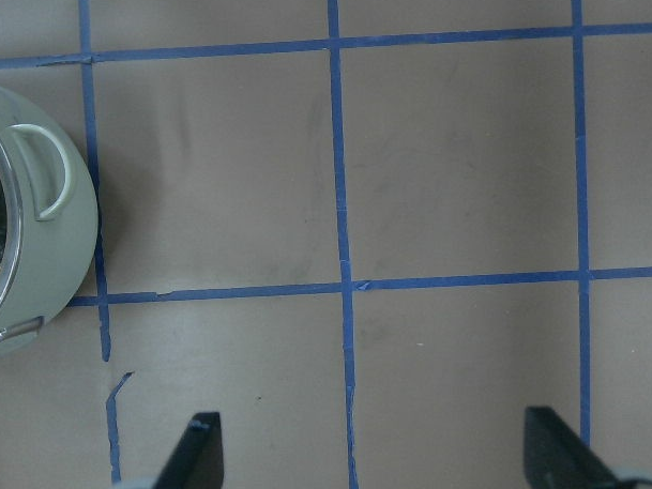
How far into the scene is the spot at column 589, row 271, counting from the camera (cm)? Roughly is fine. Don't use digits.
Forty-nine centimetres
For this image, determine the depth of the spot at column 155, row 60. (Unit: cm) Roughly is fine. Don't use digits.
Forty-eight centimetres
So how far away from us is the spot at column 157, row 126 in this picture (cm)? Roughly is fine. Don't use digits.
Forty-eight centimetres
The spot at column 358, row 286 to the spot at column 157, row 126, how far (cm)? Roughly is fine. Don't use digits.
Twenty-five centimetres
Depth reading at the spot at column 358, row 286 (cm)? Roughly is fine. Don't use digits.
Forty-nine centimetres
